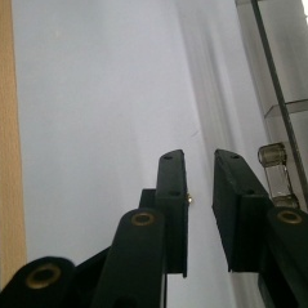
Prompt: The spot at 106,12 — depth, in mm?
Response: 200 mm

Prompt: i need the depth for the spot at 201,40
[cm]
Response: 19.3 cm

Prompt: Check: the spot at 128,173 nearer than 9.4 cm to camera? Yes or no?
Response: No

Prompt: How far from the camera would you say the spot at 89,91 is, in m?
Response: 0.188 m

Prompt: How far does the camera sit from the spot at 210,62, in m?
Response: 0.189 m

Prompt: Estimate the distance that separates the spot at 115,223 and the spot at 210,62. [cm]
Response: 12.3 cm

